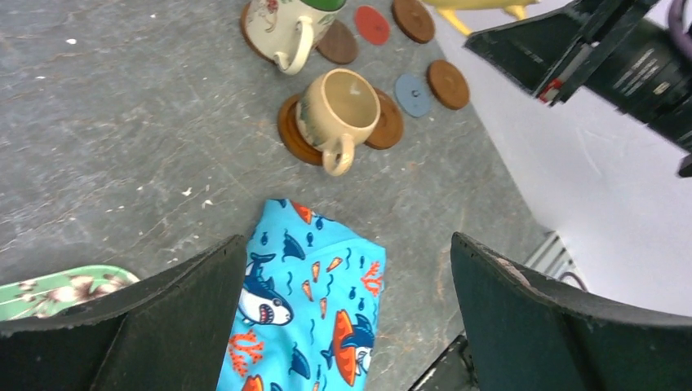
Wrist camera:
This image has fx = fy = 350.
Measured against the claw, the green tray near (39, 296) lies left.
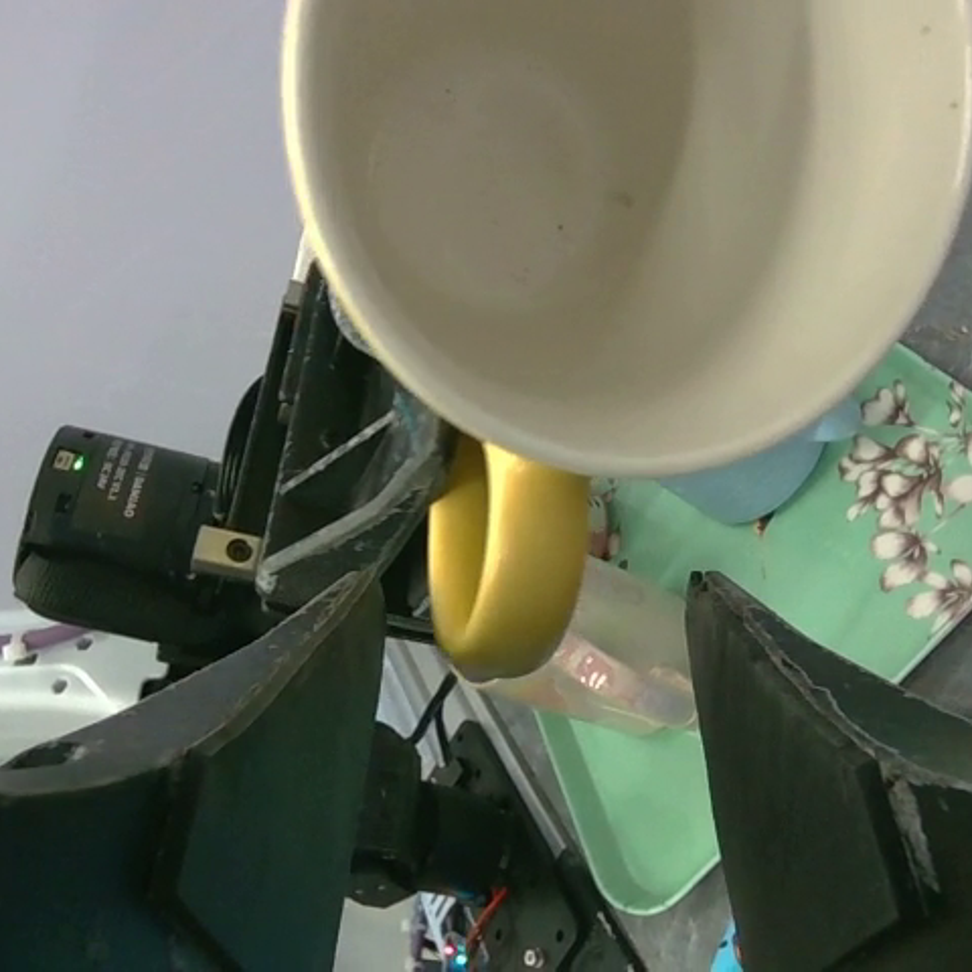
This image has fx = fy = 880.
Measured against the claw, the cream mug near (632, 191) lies right.
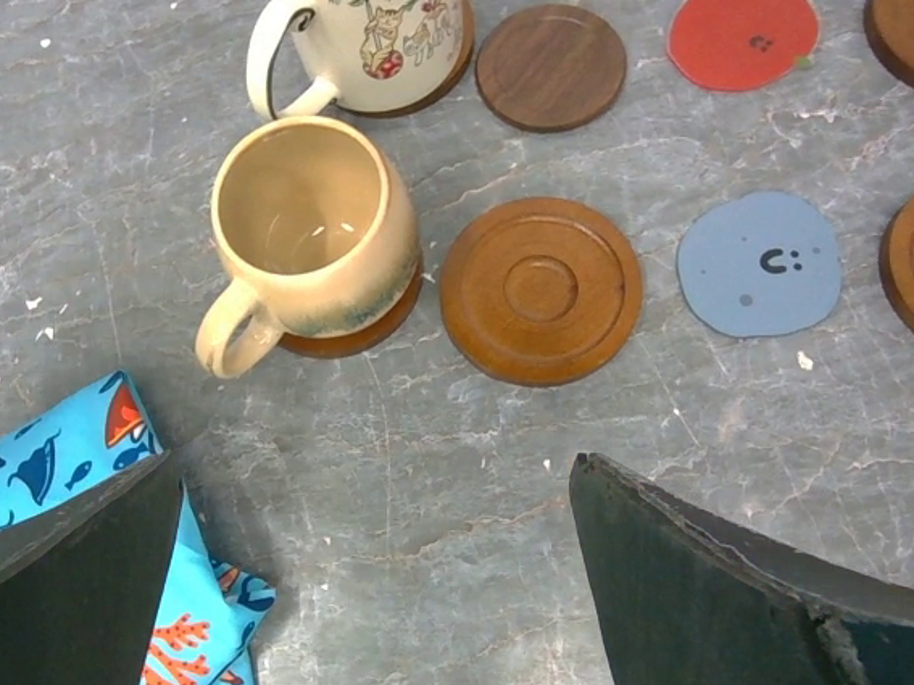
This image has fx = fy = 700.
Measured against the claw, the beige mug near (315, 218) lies left.
